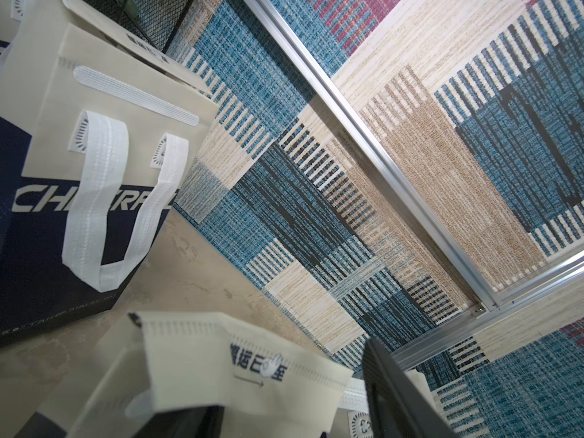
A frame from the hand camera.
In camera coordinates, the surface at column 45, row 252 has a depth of 19.3 centimetres.
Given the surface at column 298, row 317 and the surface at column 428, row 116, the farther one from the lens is the surface at column 298, row 317.
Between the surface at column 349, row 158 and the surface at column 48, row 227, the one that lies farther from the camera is the surface at column 349, row 158.
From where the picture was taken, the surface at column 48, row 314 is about 24.6 centimetres away.
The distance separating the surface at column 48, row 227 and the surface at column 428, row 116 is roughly 52.1 centimetres.
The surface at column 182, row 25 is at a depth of 44.4 centimetres.
